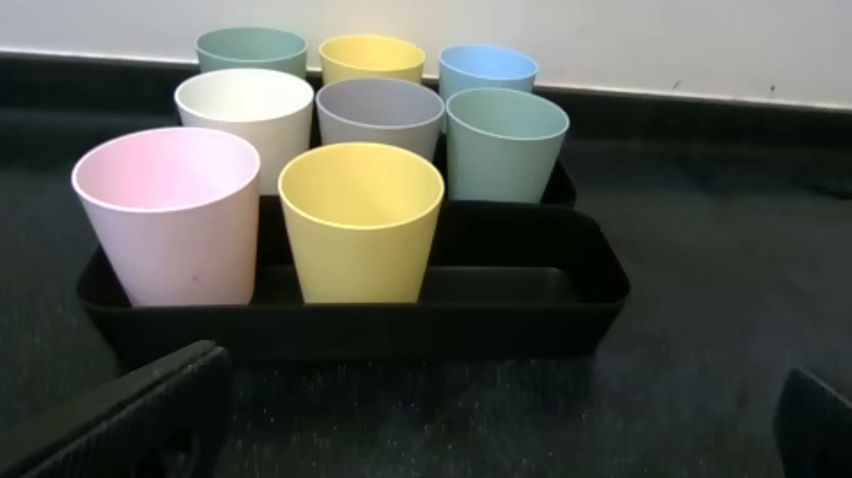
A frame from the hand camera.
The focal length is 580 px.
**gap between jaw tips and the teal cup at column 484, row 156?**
About 0.250 m.

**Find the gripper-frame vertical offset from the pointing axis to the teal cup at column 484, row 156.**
0.048 m down.

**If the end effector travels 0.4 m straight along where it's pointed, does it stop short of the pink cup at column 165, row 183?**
No.

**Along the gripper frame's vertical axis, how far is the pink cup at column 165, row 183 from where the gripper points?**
0.036 m down.

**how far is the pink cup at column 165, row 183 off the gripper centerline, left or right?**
0.161 m left.

